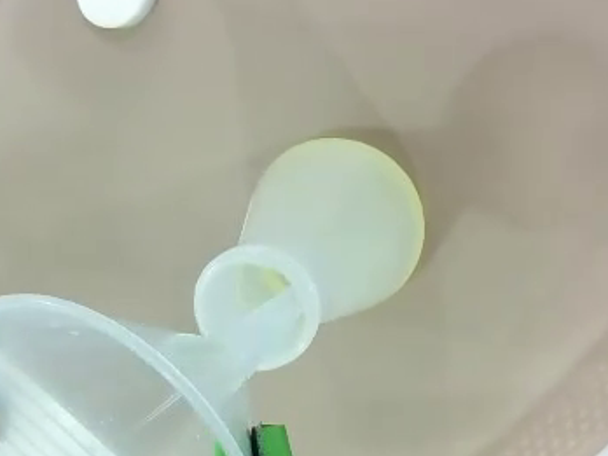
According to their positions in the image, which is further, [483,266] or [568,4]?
[483,266]

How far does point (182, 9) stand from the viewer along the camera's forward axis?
37.9 centimetres

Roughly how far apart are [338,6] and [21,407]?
28.7cm

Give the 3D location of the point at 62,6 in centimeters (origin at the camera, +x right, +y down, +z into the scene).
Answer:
(-16.2, -15.8, 39.8)

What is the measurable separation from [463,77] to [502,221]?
0.280 ft

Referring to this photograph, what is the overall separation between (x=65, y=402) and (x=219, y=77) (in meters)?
0.267

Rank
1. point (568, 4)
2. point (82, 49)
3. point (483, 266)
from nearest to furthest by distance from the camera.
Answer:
1. point (568, 4)
2. point (483, 266)
3. point (82, 49)

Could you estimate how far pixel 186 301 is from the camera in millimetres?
423

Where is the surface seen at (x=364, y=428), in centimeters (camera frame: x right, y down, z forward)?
(4.3, 13.4, 41.0)

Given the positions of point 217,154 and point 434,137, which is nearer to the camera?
point 434,137

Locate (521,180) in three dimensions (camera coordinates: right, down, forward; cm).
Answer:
(12.6, -2.9, 35.3)

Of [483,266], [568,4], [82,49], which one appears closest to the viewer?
[568,4]

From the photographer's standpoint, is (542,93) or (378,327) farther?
(378,327)

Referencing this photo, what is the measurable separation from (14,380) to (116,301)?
28.9cm

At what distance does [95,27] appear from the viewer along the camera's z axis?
0.395 metres

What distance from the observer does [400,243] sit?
356 millimetres

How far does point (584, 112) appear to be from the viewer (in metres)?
0.336

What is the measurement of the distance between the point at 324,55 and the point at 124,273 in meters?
0.203

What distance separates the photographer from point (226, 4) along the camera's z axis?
0.372 m

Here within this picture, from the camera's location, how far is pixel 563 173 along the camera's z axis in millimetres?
346

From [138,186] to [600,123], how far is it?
293mm

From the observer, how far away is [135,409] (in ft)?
0.527

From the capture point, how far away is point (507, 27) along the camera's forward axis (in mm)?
336
